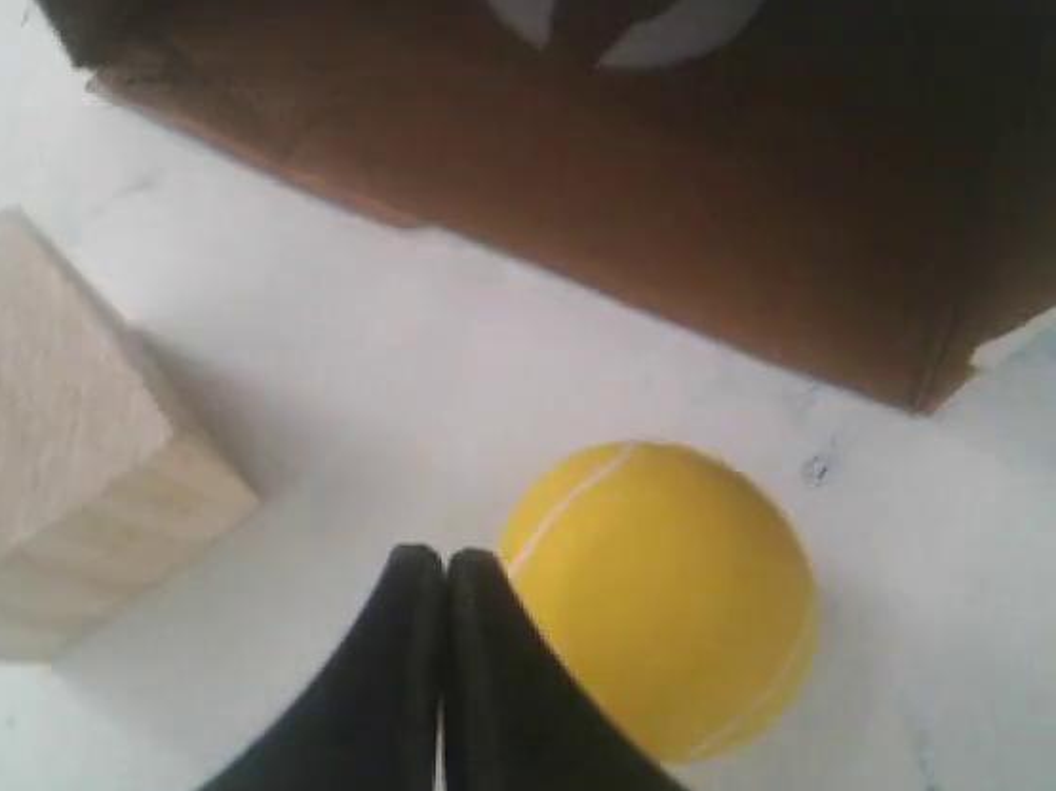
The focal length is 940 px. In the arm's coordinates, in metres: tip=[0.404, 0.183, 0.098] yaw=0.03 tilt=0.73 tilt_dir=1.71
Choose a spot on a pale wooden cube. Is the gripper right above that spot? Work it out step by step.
Pale wooden cube: at (12, 432)
Where the gripper would land: (468, 667)
Error right in the image ≈ -0.075 m
Error up in the image ≈ 0.034 m
Image right, in the arm's axes = (cos(yaw), sin(yaw)) = (cos(0.03), sin(0.03)) = (1.000, 0.030)
Image up, in the arm's axes = (-sin(yaw), cos(yaw)) = (-0.030, 1.000)
Move = error right × image right + error up × image up = -0.075 × (1.000, 0.030) + 0.034 × (-0.030, 1.000) = (-0.076, 0.032) m
New position = tip + move = (0.404, 0.183) + (-0.076, 0.032) = (0.328, 0.215) m
Distance to move = √((-0.076)² + 0.032²) = 0.082 m
Lined up (within 0.02 m)? 0.082 ≥ 0.02, so no
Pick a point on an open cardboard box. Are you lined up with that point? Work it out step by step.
Open cardboard box: at (638, 204)
Where the gripper would land: (468, 667)
Error right in the image ≈ 0.042 m
Error up in the image ≈ 0.113 m
Image right, in the arm's axes = (cos(yaw), sin(yaw)) = (cos(0.03), sin(0.03)) = (1.000, 0.030)
Image up, in the arm's axes = (-sin(yaw), cos(yaw)) = (-0.030, 1.000)
Move = error right × image right + error up × image up = 0.042 × (1.000, 0.030) + 0.113 × (-0.030, 1.000) = (0.039, 0.114) m
New position = tip + move = (0.404, 0.183) + (0.039, 0.114) = (0.443, 0.297) m
Distance to move = √(0.039² + 0.114²) = 0.120 m
Lined up (within 0.02 m)? 0.120 ≥ 0.02, so no
